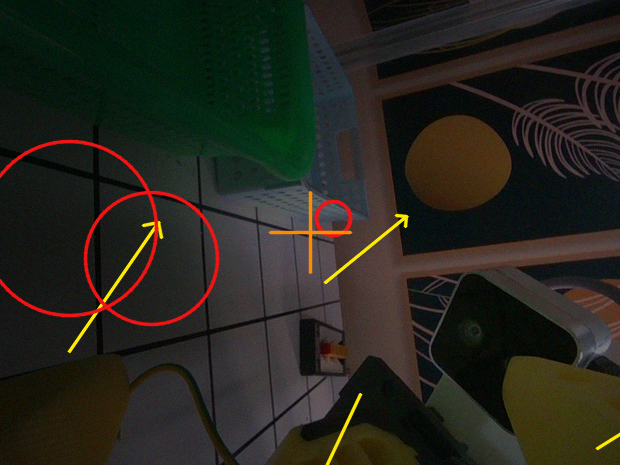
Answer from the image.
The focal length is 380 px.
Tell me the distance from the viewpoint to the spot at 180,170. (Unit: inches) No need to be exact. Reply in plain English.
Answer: It's about 11 in away.
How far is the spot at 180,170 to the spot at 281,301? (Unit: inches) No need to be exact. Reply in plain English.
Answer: About 8 in apart.
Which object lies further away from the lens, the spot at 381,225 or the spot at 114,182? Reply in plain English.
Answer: The spot at 381,225 is the more distant one.
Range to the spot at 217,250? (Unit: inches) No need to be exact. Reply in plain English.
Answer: Around 13 in.
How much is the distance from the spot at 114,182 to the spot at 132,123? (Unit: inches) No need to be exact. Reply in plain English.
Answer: Around 2 in.
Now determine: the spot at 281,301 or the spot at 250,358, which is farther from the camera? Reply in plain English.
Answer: The spot at 281,301 is the more distant one.
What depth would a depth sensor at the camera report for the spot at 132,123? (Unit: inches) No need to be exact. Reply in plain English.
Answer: 8 in, roughly.
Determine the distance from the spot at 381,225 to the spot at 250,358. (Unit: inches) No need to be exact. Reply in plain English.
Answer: Looks like 17 in.
